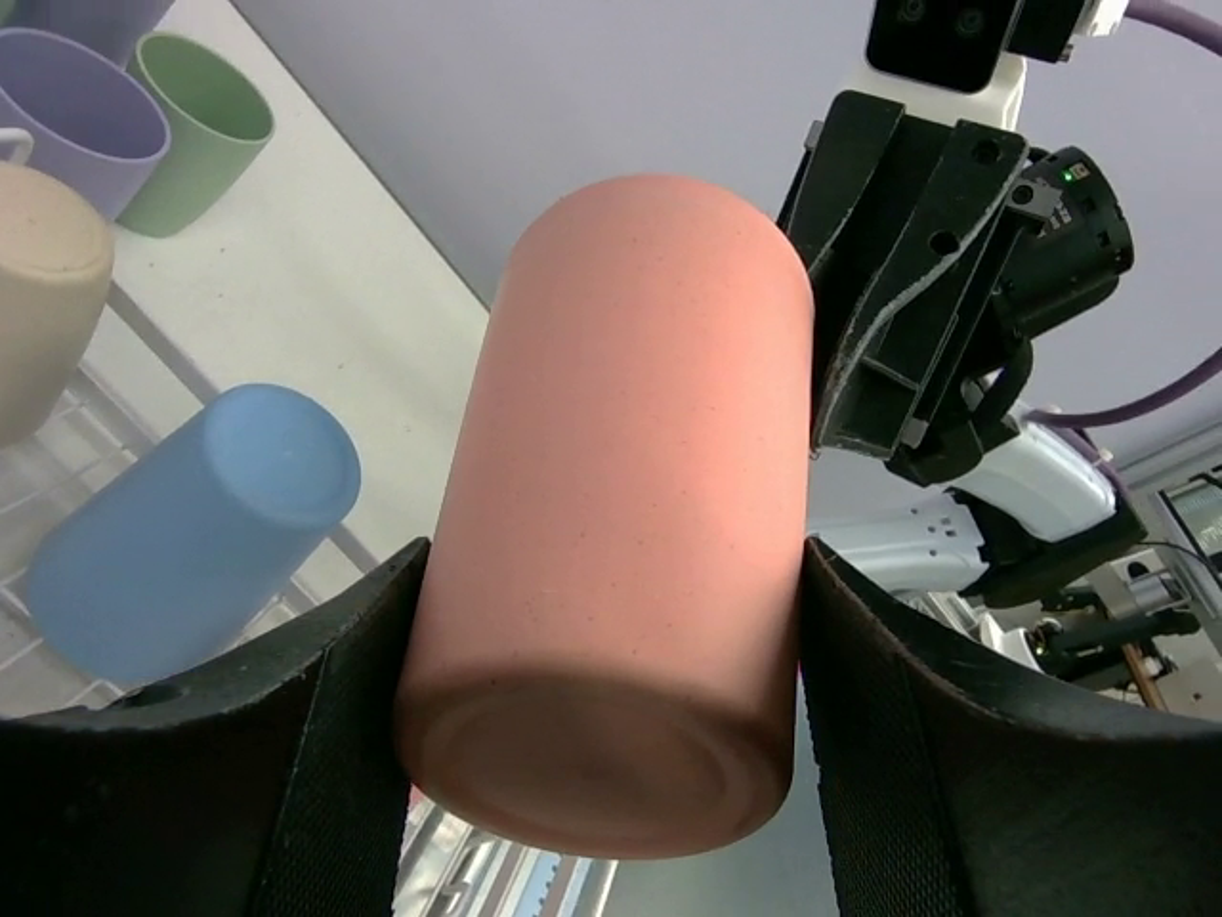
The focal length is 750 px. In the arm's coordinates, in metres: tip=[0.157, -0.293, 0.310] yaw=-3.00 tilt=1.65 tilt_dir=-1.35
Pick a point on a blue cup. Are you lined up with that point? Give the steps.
Blue cup: at (155, 574)
Going straight down, the gripper lands at: (613, 554)
Offset right in the picture ~ -0.046 m
Offset up in the picture ~ 0.071 m (measured in the arm's xy plane; from this camera angle, the point appears below the landing spot)
Picture right, in the arm's axes = (cos(yaw), sin(yaw)) = (cos(-3.00), sin(-3.00)) = (-0.990, -0.141)
Picture up, in the arm's axes = (-sin(yaw), cos(yaw)) = (0.141, -0.990)
Move = offset right * picture right + offset up * picture up = -0.046 * (-0.990, -0.141) + 0.071 * (0.141, -0.990) = (0.056, -0.064) m
Goal = tip + move = (0.157, -0.293) + (0.056, -0.064) = (0.213, -0.357) m
Distance to move = sqrt(0.056**2 + (-0.064)**2) = 0.085 m
Lined up (within 0.02 m)? 0.085 >= 0.02, so no
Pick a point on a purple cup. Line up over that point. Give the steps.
Purple cup: at (100, 132)
Going straight down, the gripper lands at: (613, 554)
Offset right in the picture ~ -0.174 m
Offset up in the picture ~ 0.322 m
Picture right, in the arm's axes = (cos(yaw), sin(yaw)) = (cos(-3.00), sin(-3.00)) = (-0.990, -0.141)
Picture up, in the arm's axes = (-sin(yaw), cos(yaw)) = (0.141, -0.990)
Move = offset right * picture right + offset up * picture up = -0.174 * (-0.990, -0.141) + 0.322 * (0.141, -0.990) = (0.218, -0.294) m
Goal = tip + move = (0.157, -0.293) + (0.218, -0.294) = (0.375, -0.587) m
Distance to move = sqrt(0.218**2 + (-0.294)**2) = 0.366 m
Lined up already (within 0.02 m)? 0.366 >= 0.02, so no
